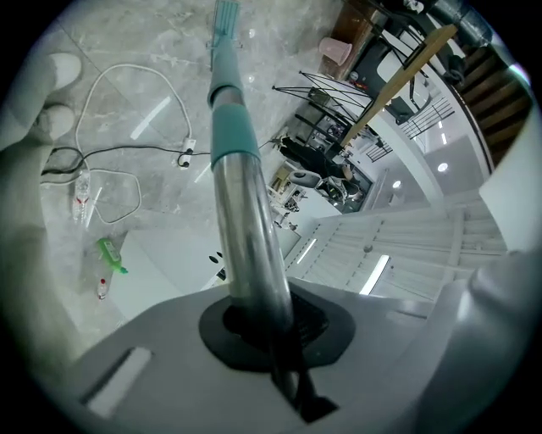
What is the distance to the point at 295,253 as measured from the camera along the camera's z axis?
5651 millimetres

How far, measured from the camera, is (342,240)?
374.4 cm

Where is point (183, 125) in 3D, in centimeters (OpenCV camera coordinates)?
(-45.1, -47.4, 50.0)

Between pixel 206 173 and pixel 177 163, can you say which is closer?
pixel 177 163

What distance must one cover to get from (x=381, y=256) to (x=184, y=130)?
3000mm

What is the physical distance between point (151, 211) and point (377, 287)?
3.199 metres

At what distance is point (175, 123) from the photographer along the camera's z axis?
0.456 metres

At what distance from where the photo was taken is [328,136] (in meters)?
1.637

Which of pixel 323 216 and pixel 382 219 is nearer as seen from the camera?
pixel 382 219

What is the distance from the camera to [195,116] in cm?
52.2

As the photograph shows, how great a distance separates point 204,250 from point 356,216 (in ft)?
13.719

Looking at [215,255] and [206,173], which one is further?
[215,255]

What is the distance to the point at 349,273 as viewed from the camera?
2676 millimetres

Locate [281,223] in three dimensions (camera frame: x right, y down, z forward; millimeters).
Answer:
(438, 269, 4993)

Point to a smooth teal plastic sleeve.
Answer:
(230, 128)

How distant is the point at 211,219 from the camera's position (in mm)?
1735

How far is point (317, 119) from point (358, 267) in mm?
3243

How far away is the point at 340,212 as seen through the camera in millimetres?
5438
